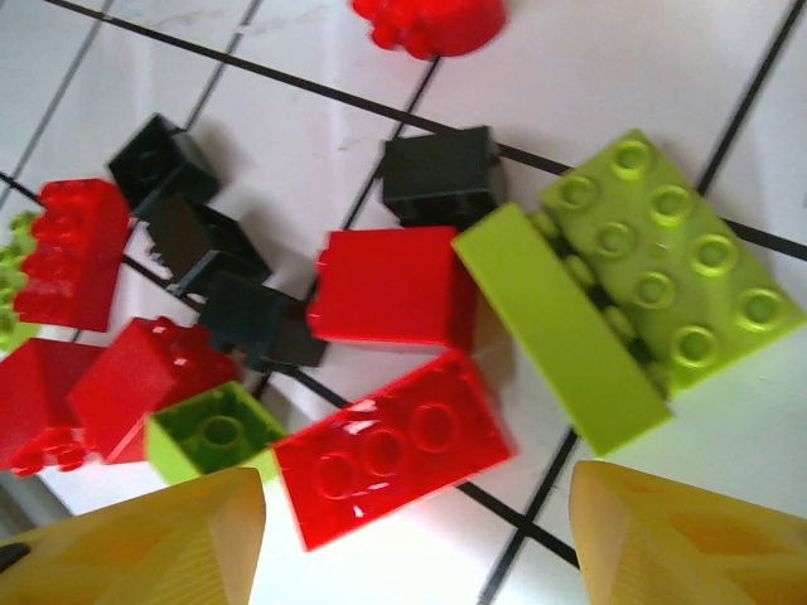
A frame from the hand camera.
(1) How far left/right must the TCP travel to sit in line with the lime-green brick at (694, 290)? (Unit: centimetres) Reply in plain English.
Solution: Laterally, the lime-green brick at (694, 290) lies away from the gripper tips by 7 cm right.
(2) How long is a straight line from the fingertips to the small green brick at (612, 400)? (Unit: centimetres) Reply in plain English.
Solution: The small green brick at (612, 400) sits 5 cm from the gripper's fingertips.
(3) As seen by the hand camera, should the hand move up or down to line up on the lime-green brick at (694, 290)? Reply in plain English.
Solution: In this camera frame, the fingers aim at the lime-green brick at (694, 290) once they move up.
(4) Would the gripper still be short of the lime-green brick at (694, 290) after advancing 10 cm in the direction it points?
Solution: No.
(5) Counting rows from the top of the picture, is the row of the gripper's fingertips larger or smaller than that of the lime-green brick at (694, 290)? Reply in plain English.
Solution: The row number is larger for the gripper's fingertips.
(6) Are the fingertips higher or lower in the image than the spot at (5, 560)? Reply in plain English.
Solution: In the image, the fingertips appear higher than the spot at (5, 560).
